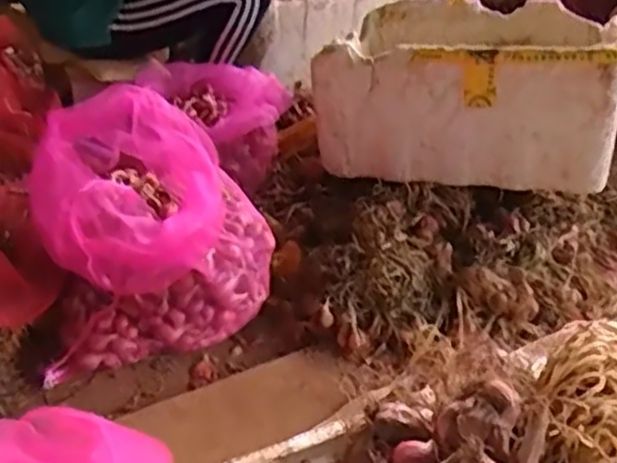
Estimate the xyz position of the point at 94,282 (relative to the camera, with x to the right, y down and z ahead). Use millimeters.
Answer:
(-314, 75, 1027)

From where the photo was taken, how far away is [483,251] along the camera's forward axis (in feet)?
4.158

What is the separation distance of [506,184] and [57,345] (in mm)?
889

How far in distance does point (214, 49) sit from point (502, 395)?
129.2 centimetres

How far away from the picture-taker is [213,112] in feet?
4.440

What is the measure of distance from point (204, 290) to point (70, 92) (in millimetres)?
750

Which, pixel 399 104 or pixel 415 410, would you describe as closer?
pixel 415 410

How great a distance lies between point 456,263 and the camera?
1292mm

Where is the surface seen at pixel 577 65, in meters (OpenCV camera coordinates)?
(0.474, -0.291, 1.221)

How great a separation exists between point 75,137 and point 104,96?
82 mm

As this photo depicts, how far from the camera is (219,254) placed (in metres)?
1.045

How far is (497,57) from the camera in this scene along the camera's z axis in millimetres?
1251

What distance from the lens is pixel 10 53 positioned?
1.761 meters

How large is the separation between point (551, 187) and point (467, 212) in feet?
0.562

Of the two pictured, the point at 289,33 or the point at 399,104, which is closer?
the point at 399,104

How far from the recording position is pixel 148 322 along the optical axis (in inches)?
42.25

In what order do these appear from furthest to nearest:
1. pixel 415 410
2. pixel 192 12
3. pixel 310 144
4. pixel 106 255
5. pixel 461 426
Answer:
pixel 310 144 → pixel 192 12 → pixel 106 255 → pixel 415 410 → pixel 461 426

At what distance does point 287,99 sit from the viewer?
1.550 meters

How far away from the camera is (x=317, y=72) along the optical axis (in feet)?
4.483

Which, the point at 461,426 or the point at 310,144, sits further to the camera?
the point at 310,144

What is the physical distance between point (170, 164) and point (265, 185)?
38.6 cm

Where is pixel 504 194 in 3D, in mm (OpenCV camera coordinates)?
(403, -77, 1434)

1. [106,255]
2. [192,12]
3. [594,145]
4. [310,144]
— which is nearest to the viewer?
[106,255]
